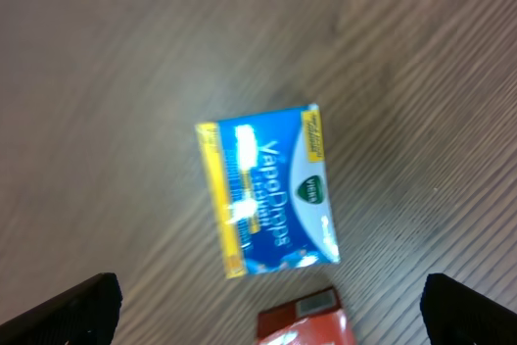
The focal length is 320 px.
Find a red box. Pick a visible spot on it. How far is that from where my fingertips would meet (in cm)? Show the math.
Where the fingertips would meet: pixel (265, 291), depth ≈ 9.5 cm
Red box: pixel (303, 326), depth ≈ 23.6 cm
Ahead = object depth - fingertip depth = 23.6 - 9.5 = 14.1 cm
Right of the fingertips ≈ 2.8 cm
Down from the fingertips ≈ 7.8 cm
Straight-line distance = √(ahead² + right² + down²) = √(14.1² + 2.8² + 7.8²) = 16.4 cm
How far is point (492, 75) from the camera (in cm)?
23.2
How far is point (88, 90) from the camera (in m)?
0.244
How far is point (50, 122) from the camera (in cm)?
24.9
